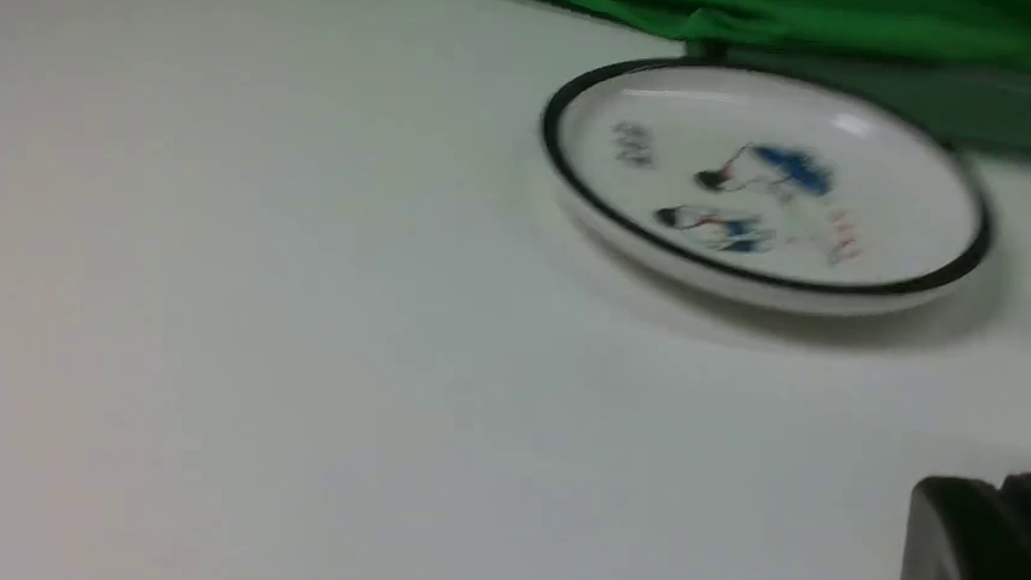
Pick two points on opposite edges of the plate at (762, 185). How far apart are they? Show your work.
Actual size ≈ 17.9 cm
Opposite edges: (542, 133), (990, 245)
Size in pixels = √((990 − 542)² + (245 − 133)²) = 462 px
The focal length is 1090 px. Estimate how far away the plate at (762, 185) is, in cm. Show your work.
Distance from the camera = focal length × actual size / size in pixels = 1090 × 17.9 / 462 = 42.2 cm
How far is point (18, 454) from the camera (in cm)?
28.6
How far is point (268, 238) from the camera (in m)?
0.390
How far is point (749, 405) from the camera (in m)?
0.357
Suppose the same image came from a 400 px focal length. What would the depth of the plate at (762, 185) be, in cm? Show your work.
Distance from the camera = focal length × actual size / size in pixels = 400 × 17.9 / 462 = 15.5 cm
